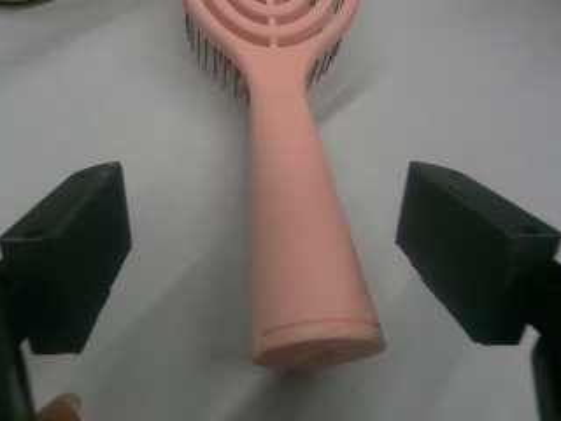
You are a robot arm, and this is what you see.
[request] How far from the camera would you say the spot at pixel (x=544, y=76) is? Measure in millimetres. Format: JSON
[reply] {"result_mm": 194}
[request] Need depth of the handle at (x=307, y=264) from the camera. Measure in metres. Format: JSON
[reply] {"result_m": 0.079}
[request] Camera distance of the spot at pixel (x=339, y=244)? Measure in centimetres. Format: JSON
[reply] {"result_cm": 8.5}
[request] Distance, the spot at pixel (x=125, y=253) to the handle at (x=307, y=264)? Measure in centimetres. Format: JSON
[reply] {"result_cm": 5.0}
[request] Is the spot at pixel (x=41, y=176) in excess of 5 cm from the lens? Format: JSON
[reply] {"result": true}
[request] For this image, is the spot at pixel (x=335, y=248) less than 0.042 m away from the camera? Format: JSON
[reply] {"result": false}
